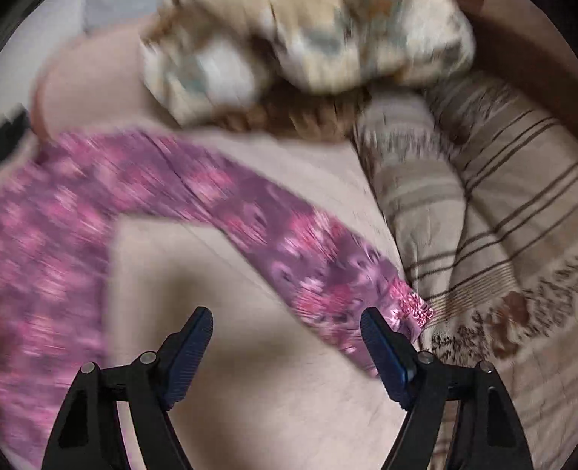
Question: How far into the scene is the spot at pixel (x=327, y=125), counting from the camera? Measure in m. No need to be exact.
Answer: About 0.30 metres.

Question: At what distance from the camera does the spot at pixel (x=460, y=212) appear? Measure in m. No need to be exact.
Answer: About 0.21 metres from the camera.

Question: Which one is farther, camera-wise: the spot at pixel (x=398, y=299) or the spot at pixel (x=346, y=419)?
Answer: The spot at pixel (x=398, y=299) is more distant.

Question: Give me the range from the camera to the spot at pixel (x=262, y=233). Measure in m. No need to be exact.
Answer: Looks like 0.21 metres.

